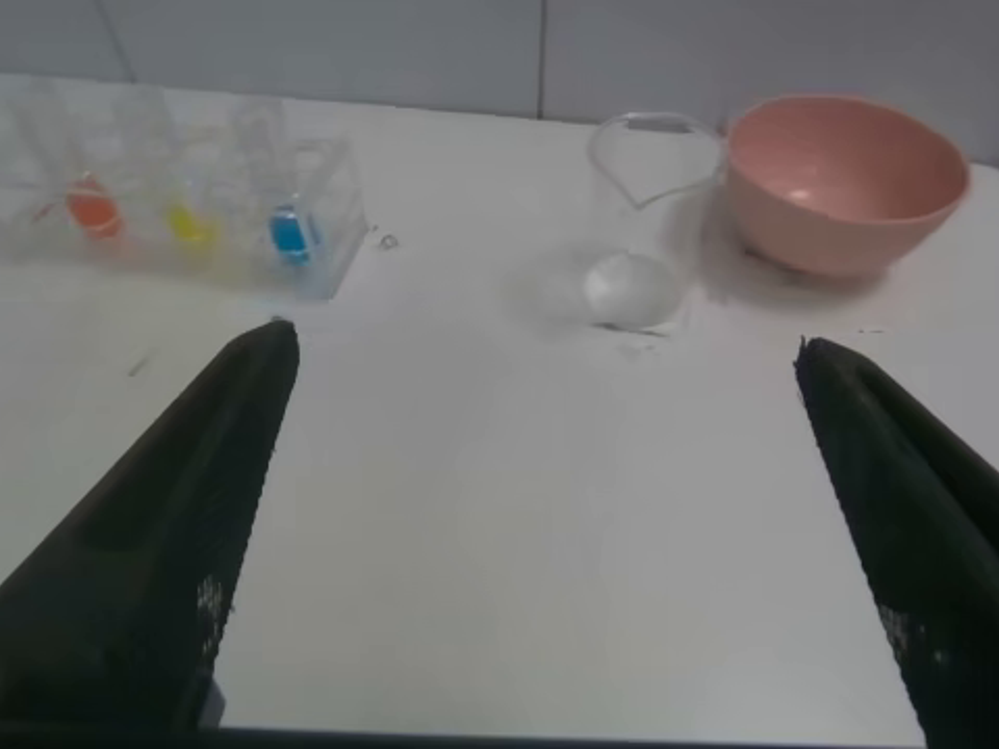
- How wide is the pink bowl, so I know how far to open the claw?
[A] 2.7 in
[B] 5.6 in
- B
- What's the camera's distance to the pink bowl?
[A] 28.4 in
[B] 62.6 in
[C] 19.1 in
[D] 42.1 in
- C
